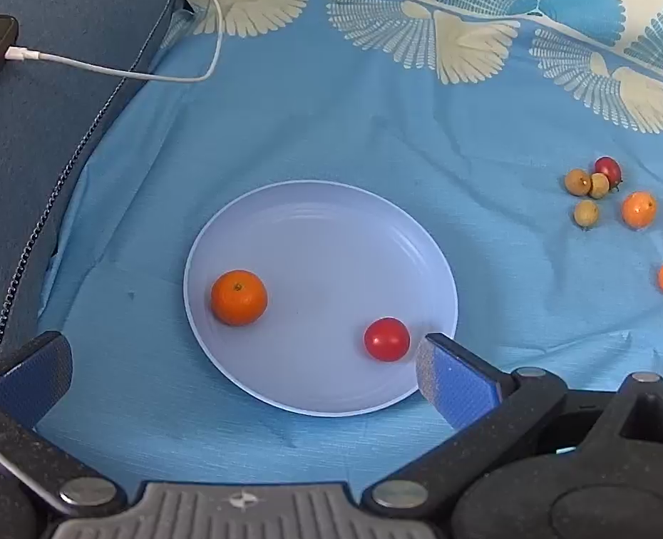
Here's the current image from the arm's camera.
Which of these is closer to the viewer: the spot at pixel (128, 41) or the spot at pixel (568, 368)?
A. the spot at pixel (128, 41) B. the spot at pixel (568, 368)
B
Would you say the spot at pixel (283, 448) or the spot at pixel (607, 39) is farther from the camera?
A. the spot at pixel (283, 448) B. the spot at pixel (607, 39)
B
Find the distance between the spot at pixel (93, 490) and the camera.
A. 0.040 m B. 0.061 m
B
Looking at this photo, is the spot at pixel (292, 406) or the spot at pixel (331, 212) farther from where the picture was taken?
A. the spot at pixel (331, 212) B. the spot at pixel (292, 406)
A
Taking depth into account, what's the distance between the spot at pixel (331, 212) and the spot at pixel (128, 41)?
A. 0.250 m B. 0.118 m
A
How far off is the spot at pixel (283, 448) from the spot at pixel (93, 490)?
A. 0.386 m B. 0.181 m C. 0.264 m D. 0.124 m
C
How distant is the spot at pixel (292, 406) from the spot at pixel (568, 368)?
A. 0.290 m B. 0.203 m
B
